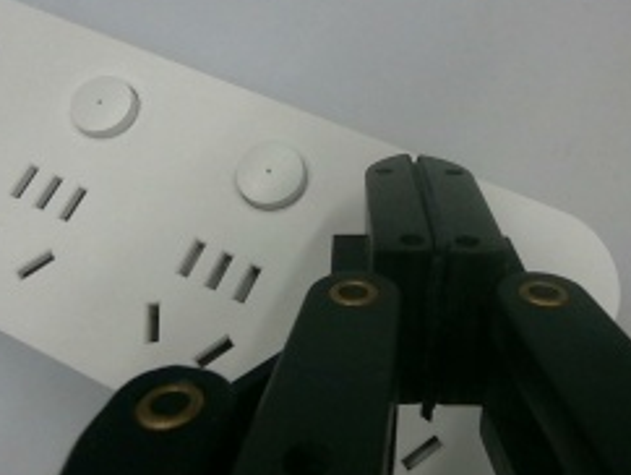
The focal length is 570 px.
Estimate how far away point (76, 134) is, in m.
0.125
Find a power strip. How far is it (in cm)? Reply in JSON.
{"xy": [110, 199], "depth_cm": 11.9}
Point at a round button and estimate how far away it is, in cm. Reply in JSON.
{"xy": [269, 176], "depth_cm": 11.8}
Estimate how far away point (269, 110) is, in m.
0.125
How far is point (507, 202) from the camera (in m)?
0.116
